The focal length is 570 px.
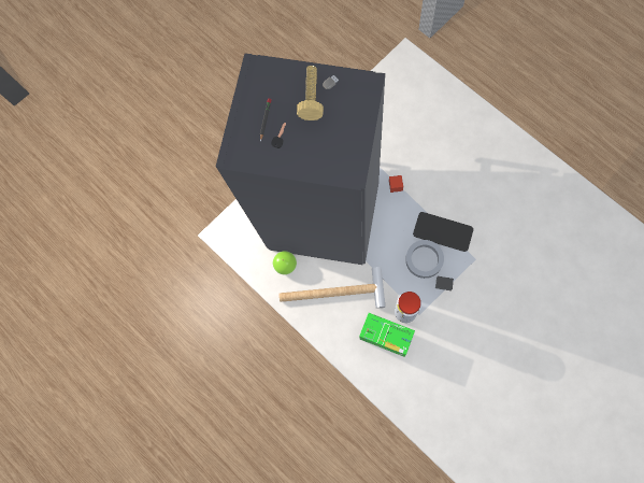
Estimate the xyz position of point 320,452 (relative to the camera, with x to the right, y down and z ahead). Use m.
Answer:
(-0.001, 0.859, 2.332)

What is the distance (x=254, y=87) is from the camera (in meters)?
1.10

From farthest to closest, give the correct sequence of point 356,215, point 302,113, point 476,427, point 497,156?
point 497,156 > point 476,427 > point 356,215 > point 302,113

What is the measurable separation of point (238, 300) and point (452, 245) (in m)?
1.23

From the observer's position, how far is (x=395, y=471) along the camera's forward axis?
228.8 centimetres

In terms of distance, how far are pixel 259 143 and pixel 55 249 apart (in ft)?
6.34

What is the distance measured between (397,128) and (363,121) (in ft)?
2.13

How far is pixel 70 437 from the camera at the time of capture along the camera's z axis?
7.963 feet

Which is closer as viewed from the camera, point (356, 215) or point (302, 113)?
point (302, 113)

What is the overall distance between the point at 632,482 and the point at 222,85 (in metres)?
2.37

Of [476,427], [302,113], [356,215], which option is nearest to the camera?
[302,113]

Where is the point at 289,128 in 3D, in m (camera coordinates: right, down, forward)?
(-0.059, -0.213, 1.076)

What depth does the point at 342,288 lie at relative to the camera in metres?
1.54

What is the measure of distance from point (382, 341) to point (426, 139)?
62.4 centimetres

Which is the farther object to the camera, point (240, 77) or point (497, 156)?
point (497, 156)

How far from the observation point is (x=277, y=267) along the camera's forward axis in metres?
1.55

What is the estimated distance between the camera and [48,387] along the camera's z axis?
98.05 inches

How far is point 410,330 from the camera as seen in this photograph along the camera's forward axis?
1.45m

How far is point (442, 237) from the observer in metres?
1.58

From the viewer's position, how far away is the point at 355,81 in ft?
3.59

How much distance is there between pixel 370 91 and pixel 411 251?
0.59 metres

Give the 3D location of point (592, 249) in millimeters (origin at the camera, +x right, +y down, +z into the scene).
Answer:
(763, 21, 1546)
